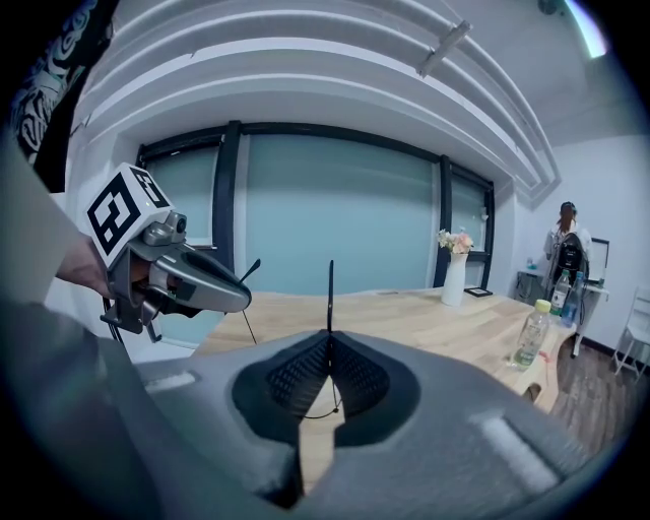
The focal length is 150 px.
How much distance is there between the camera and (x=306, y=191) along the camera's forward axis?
99.9 cm

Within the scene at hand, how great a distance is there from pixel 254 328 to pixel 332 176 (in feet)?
3.334

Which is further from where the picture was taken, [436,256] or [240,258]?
[436,256]

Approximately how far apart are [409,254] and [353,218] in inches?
22.44

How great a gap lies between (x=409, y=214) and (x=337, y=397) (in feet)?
4.190

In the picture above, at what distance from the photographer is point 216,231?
2.804 feet

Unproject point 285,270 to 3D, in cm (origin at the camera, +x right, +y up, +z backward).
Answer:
(-28.7, -9.8, -105.8)

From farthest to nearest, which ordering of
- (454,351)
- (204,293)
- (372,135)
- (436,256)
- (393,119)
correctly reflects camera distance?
(436,256)
(372,135)
(393,119)
(454,351)
(204,293)

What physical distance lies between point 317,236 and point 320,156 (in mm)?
569

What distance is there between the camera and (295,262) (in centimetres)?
105.9

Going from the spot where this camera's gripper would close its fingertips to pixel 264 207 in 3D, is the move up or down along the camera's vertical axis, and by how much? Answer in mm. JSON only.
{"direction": "up", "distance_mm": 386}

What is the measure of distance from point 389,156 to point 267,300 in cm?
130.7

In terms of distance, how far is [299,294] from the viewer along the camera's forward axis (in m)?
1.096

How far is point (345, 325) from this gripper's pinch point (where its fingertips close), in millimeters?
409

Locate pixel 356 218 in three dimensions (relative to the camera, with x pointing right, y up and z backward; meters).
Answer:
(0.218, 0.273, -1.078)

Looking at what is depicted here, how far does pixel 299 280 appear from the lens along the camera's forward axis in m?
1.082

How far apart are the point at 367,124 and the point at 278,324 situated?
125.5 centimetres

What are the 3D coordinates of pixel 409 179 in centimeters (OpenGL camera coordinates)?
(68.3, 63.8, -109.8)

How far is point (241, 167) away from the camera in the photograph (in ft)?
2.967

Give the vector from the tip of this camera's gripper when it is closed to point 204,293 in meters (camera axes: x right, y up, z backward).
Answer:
(-0.109, 0.019, -0.015)

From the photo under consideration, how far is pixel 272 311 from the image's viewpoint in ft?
1.801

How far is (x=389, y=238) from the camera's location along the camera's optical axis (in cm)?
114.0

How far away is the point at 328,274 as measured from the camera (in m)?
1.107

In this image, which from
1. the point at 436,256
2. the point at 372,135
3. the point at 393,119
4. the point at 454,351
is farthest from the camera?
the point at 436,256

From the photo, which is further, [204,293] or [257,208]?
[257,208]

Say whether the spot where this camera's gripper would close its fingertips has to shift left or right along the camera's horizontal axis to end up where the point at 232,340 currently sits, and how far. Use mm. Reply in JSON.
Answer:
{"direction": "left", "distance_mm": 254}

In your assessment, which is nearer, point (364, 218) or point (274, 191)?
point (274, 191)
